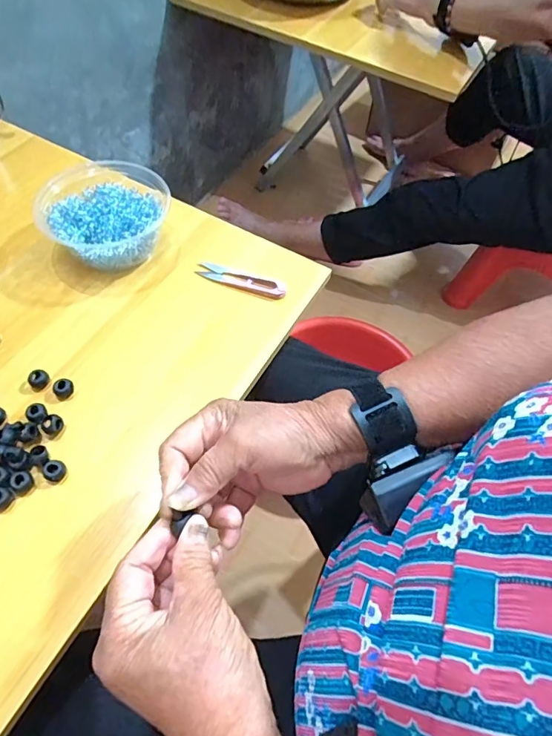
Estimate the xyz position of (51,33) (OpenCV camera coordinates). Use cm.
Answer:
(-33.6, -50.1, 69.0)

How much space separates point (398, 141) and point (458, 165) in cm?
22.6

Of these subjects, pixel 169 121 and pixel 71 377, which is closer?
pixel 71 377

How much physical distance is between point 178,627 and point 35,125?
2.552ft

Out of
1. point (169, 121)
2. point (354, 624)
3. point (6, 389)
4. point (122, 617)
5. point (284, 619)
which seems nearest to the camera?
point (122, 617)

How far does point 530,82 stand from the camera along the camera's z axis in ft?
3.037

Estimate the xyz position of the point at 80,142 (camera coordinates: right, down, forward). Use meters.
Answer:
(-0.341, -0.394, 0.804)

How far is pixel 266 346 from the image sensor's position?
1.579 ft

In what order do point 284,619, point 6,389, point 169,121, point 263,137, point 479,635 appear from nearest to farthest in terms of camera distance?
1. point 479,635
2. point 6,389
3. point 284,619
4. point 169,121
5. point 263,137

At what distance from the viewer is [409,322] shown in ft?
3.775

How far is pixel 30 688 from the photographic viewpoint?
12.16 inches

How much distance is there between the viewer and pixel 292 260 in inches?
20.85

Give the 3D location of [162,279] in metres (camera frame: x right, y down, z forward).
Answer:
(-0.123, -0.096, 0.500)

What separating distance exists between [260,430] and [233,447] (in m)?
0.020

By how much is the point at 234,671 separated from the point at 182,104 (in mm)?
1123

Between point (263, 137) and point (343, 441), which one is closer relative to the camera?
point (343, 441)

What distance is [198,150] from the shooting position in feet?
3.782

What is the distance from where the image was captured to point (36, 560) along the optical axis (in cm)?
35.5

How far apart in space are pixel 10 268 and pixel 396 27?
830mm

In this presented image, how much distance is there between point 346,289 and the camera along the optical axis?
46.30 inches

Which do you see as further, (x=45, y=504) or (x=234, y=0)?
(x=234, y=0)

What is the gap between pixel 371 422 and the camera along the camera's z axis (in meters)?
0.300

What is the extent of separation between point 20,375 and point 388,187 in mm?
1188
